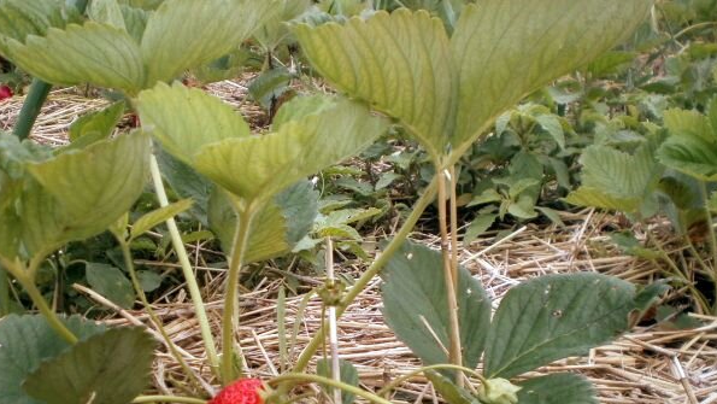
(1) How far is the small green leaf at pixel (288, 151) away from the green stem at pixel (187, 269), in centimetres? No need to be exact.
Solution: 13cm
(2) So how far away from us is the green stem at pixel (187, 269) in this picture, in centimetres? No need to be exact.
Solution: 51cm
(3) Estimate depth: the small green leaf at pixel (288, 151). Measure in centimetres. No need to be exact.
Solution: 38cm
